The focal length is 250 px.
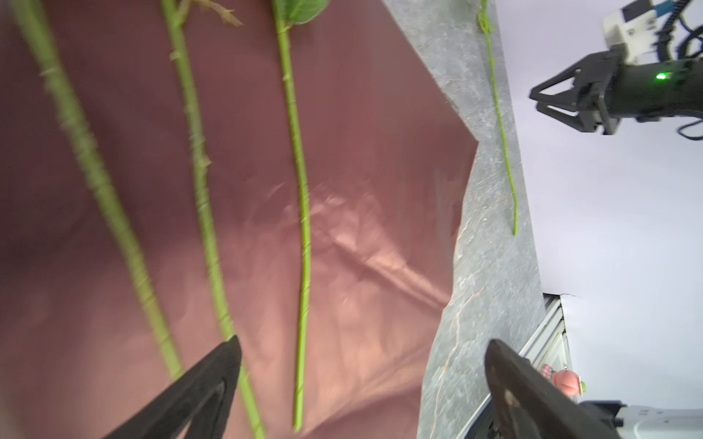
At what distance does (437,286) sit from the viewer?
0.322 metres

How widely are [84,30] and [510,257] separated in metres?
0.566

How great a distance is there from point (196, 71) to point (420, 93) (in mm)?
260

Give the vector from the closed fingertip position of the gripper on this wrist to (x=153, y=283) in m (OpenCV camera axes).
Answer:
(-0.130, -0.010, 0.065)

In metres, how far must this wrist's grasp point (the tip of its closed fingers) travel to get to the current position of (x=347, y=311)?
0.151

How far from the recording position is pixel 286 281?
209mm

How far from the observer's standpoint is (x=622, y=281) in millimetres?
496

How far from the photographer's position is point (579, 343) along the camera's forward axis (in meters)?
0.576

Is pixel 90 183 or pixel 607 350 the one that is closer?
pixel 90 183

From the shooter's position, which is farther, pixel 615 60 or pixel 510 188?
pixel 510 188

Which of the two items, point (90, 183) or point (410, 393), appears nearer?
point (90, 183)

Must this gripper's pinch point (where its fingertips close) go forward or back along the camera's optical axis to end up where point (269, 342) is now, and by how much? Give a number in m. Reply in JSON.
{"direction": "forward", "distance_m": 0.103}

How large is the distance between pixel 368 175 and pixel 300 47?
132 millimetres

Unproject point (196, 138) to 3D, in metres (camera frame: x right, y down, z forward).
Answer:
(-0.115, -0.052, 0.177)

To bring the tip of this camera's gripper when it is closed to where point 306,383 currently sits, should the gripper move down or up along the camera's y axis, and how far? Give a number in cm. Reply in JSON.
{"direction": "down", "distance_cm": 8.4}

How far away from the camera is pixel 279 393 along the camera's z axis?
199 mm

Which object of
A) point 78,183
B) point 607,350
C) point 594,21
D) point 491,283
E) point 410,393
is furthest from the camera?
point 607,350

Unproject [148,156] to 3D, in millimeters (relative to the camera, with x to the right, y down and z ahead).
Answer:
(-137, -36, 162)

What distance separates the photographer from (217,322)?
17.7 cm

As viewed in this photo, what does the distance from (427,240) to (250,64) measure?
0.259m

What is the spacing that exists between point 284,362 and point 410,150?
0.835ft

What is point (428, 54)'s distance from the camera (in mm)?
350

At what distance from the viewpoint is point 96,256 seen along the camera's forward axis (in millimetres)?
145

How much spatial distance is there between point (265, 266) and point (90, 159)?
0.399ft

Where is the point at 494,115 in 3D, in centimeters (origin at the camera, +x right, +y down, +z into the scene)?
(25.5, -17.3, 45.5)

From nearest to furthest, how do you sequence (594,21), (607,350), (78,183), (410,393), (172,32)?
(78,183), (172,32), (410,393), (594,21), (607,350)

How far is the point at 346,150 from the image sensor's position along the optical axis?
0.255m
